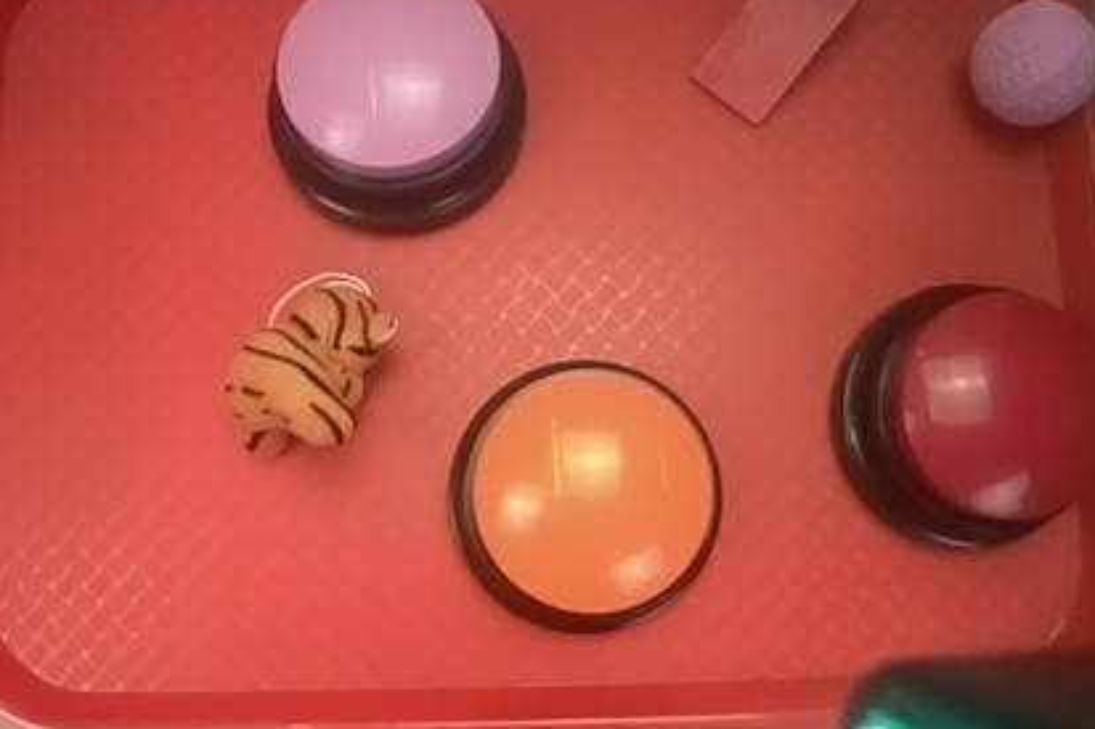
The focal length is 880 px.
Input: Measured side to side, is the toy at pixel (x=308, y=364) larger than 17 mm?
Output: Yes
Input: Longest visible extent of the toy at pixel (x=308, y=364)?
Output: ~64 mm
Input: Now find how far the toy at pixel (x=308, y=364) is from the orange button at pixel (x=584, y=489).
Output: ~93 mm
